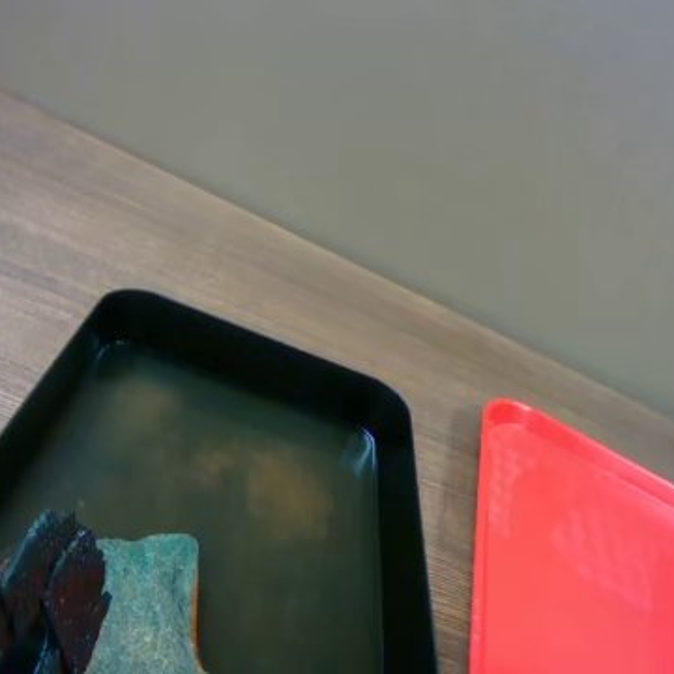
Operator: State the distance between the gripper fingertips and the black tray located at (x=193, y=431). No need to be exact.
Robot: 10 in
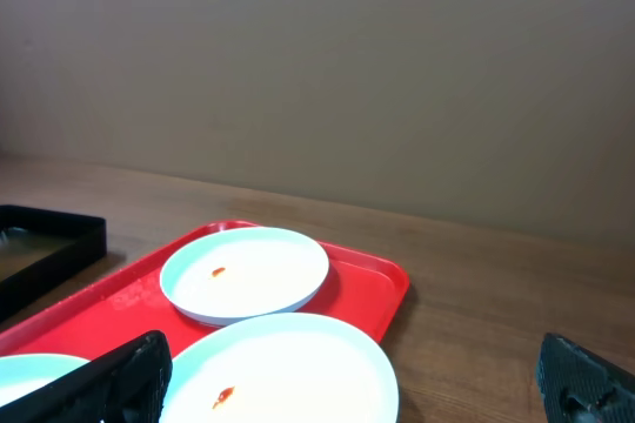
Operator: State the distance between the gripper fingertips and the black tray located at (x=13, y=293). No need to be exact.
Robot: 17 in
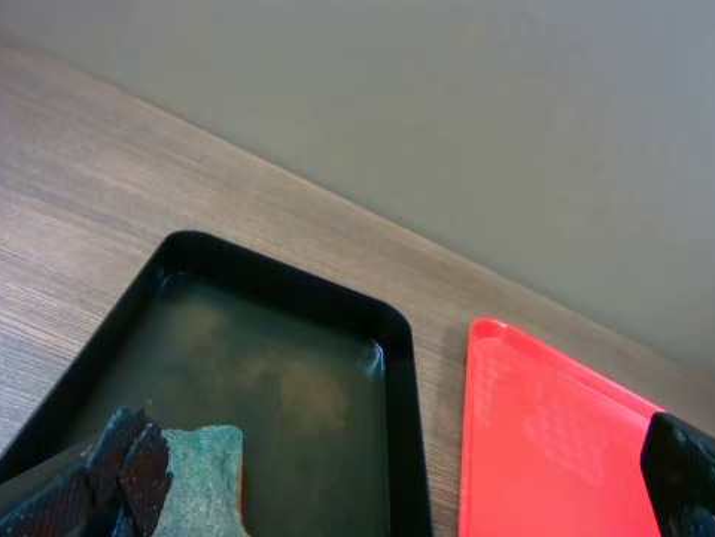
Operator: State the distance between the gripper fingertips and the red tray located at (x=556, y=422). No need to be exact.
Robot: 15 in
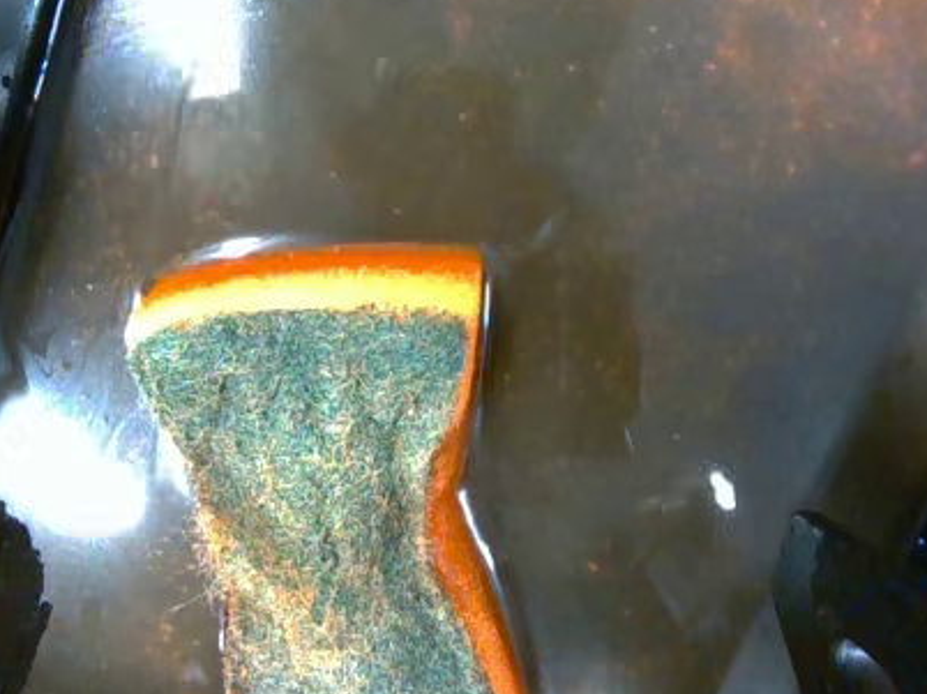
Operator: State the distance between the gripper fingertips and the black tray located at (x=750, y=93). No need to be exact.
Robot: 4 in
